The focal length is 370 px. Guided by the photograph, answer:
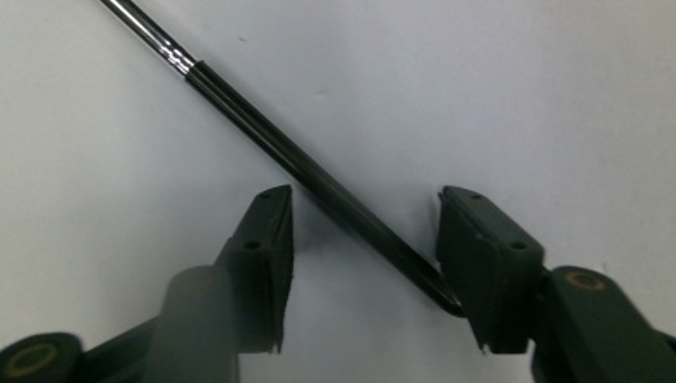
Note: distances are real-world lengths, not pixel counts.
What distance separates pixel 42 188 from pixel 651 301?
18.6 centimetres

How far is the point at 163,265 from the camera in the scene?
0.12m

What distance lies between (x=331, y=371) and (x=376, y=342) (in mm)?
18

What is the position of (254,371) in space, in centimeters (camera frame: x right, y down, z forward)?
(-2.7, 5.9, 12.0)

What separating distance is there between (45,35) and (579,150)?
6.11 inches

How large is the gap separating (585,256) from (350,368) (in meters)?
0.08

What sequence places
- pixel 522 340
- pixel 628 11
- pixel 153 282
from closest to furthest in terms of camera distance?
pixel 522 340 < pixel 628 11 < pixel 153 282

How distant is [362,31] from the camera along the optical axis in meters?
0.10

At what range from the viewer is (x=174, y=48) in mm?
103

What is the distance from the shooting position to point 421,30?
100 millimetres

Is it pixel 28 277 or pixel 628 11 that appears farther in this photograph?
pixel 28 277

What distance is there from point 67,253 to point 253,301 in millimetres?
88

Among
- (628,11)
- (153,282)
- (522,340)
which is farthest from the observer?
(153,282)

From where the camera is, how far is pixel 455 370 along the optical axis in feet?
0.38

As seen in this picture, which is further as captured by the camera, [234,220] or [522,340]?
[234,220]

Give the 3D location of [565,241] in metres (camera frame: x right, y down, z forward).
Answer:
(0.065, 0.014, 0.107)

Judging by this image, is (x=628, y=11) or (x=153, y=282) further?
(x=153, y=282)

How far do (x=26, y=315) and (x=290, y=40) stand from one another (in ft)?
0.41

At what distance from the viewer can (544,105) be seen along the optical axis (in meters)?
0.10

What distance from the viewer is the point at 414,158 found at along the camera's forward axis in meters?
0.11

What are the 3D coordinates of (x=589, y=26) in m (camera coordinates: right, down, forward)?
(0.065, -0.043, 0.097)

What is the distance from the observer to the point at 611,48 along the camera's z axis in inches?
3.83

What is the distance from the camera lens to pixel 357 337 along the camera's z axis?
11.6cm
